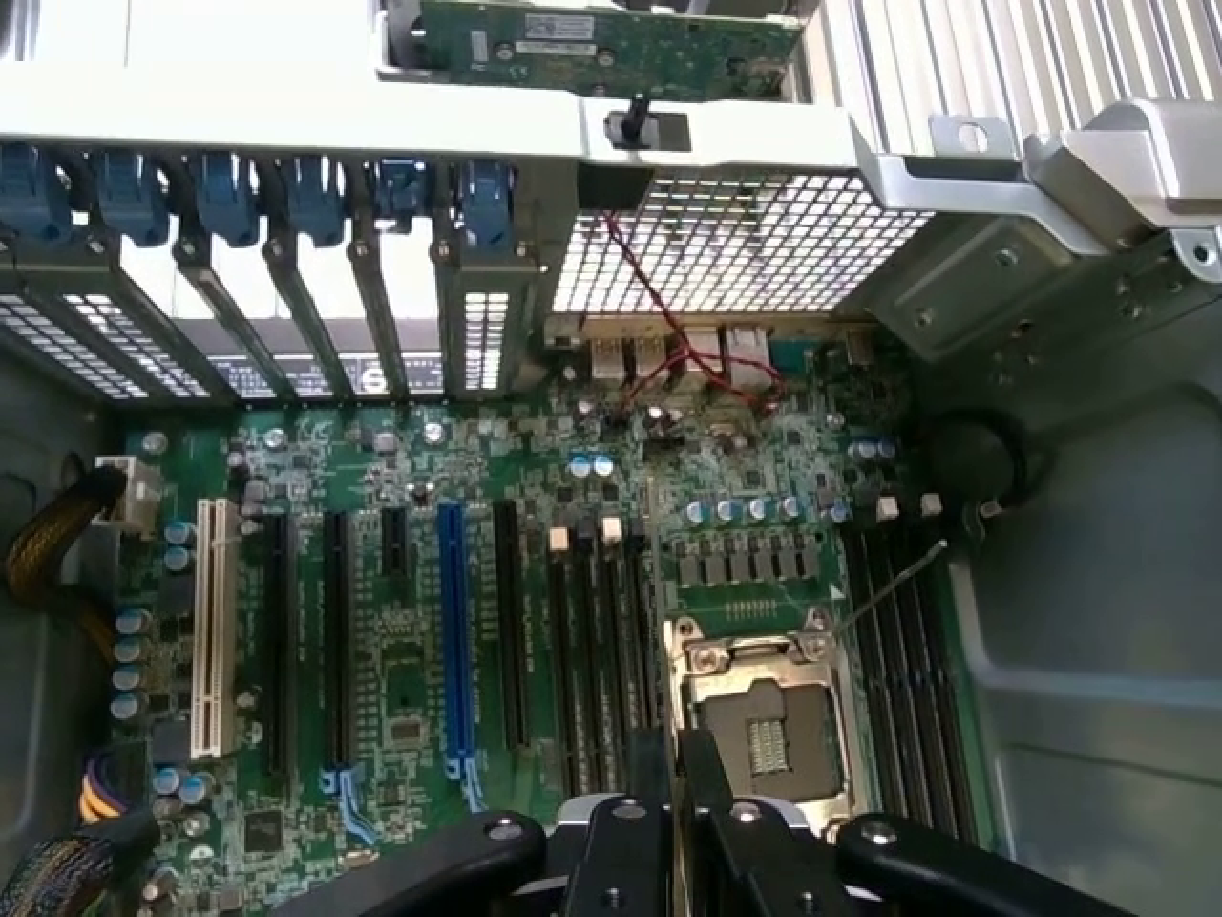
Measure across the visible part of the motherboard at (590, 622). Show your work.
Real span ≈ 27.1 cm
Edges: (115, 676), (849, 594)
Apparent span = √((849 − 115)² + (676 − 594)²) = 739 px
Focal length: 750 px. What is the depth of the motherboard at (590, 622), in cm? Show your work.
Distance = focal length × real span ÷ apparent span = 750 × 27.1 ÷ 739 = 27.5 cm
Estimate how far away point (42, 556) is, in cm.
19.8
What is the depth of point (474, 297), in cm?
21.1
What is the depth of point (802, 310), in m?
0.296
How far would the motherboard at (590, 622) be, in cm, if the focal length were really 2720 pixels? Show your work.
Distance = focal length × real span ÷ apparent span = 2720 × 27.1 ÷ 739 = 99.7 cm
